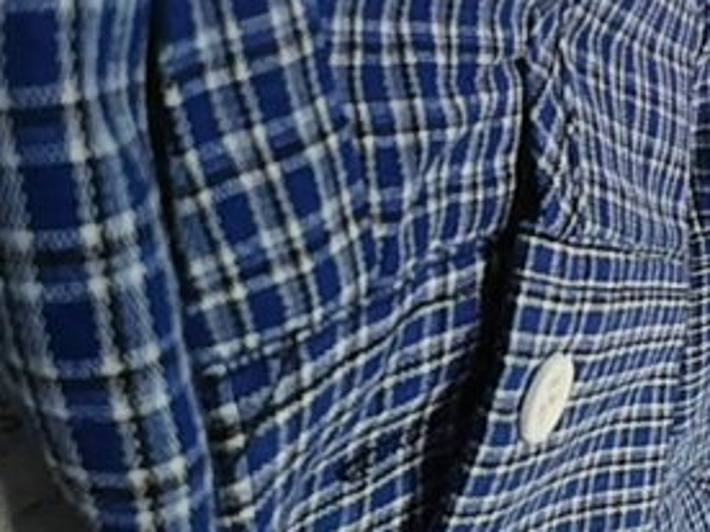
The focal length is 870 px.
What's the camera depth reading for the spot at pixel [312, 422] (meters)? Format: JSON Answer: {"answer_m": 0.083}
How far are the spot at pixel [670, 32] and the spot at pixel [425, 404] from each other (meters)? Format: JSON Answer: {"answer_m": 0.078}
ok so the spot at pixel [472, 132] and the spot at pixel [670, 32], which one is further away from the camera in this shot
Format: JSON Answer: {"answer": "spot at pixel [670, 32]"}
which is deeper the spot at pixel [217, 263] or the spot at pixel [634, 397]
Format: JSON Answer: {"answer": "spot at pixel [634, 397]"}
